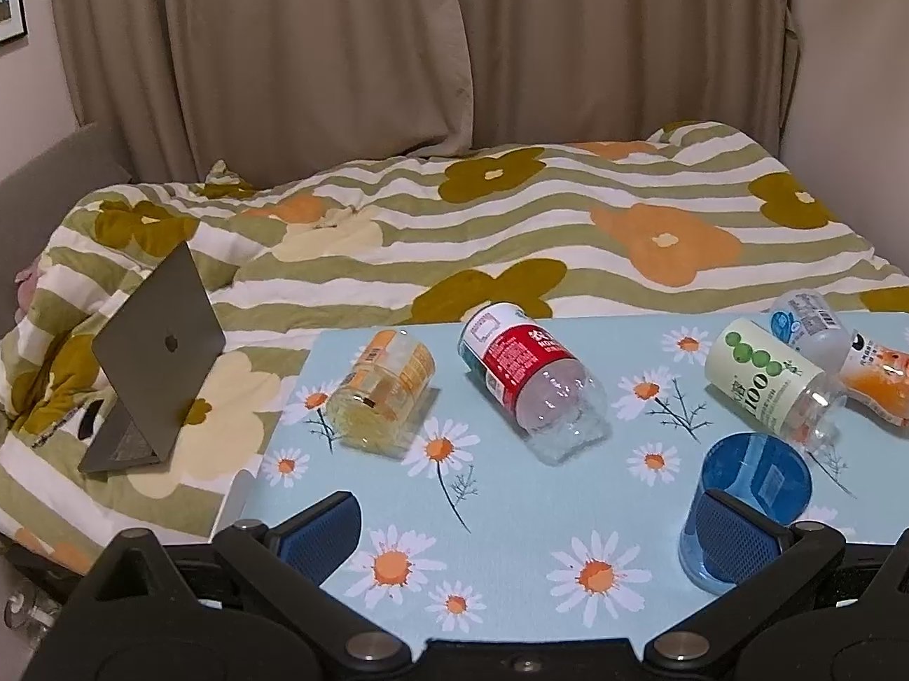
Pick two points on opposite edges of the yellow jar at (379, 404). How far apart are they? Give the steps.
Physical span ≈ 9.7 cm
Endpoints: (353, 447), (419, 341)
Span in the image = √((419 - 353)² + (447 - 341)²) = 125 px
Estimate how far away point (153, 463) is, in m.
0.601
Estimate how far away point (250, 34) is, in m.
1.091
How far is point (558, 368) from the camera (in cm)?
36.3
